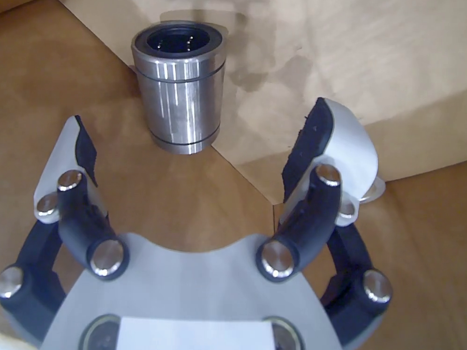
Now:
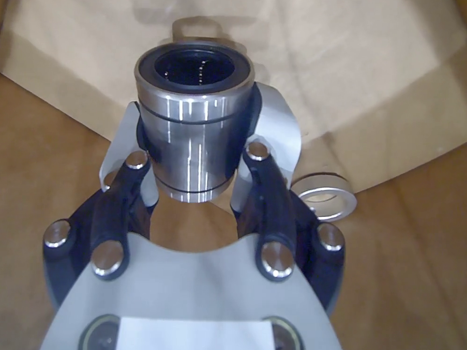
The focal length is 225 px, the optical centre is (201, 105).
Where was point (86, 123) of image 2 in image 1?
hidden
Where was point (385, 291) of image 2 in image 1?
[403, 272]
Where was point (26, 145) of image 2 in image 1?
[88, 84]
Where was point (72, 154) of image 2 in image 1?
[128, 102]
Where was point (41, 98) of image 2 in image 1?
[99, 39]
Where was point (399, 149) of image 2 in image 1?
[436, 147]
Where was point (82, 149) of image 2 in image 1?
[136, 98]
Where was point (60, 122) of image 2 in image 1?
[116, 68]
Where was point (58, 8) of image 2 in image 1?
out of view
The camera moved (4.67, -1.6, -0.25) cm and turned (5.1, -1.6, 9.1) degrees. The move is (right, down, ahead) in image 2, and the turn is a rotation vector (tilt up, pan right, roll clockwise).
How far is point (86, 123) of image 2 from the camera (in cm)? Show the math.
Match in image 1: hidden, so can't triangulate
Depth ≈ 17.6 cm
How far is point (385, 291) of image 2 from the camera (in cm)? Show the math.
Match in image 1: (403, 272)
Lens distortion: too large to triangulate
Depth ≈ 13.4 cm
